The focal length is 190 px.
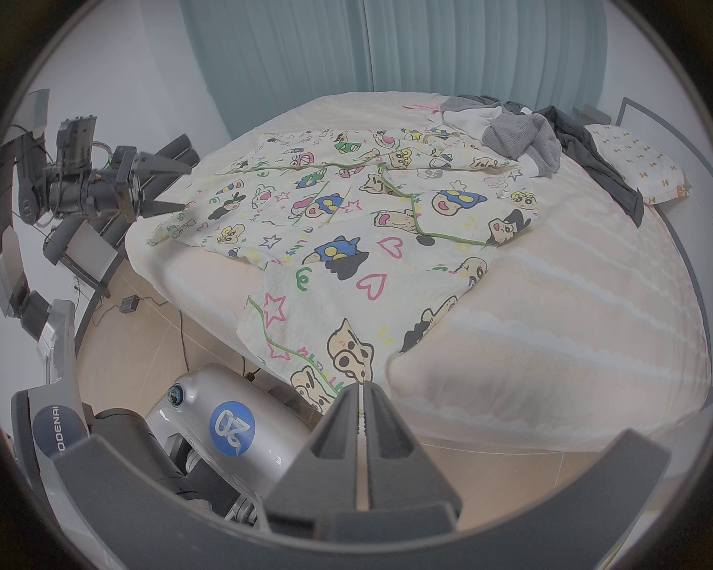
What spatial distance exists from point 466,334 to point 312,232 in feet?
0.554

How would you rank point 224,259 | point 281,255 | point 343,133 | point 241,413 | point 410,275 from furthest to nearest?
point 343,133
point 241,413
point 224,259
point 281,255
point 410,275

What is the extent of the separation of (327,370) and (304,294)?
6.2 cm

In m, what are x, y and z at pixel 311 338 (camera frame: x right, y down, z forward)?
(-0.034, 0.041, 0.142)

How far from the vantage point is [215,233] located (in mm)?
232

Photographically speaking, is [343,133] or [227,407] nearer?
[227,407]

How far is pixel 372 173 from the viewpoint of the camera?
0.767 feet

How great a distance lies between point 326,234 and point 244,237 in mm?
112

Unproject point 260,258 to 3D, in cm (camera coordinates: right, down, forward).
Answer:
(-9.6, -2.7, 18.1)

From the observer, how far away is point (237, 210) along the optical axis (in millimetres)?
252

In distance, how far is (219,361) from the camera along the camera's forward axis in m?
0.568

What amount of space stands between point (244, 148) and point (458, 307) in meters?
0.710

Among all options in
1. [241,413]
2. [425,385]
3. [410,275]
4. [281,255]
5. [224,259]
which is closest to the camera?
[425,385]

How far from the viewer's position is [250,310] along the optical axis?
157 mm

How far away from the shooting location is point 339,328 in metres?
0.142

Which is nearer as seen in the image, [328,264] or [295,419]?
[328,264]

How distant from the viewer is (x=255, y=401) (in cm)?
28.4

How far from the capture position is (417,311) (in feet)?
0.462

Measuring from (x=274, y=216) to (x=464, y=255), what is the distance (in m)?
0.221

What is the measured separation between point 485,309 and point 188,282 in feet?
1.089

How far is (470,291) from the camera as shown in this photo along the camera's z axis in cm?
14.7

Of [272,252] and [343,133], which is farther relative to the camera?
[343,133]

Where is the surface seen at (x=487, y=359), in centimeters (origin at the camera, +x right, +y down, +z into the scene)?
(9.6, 5.4, 11.8)
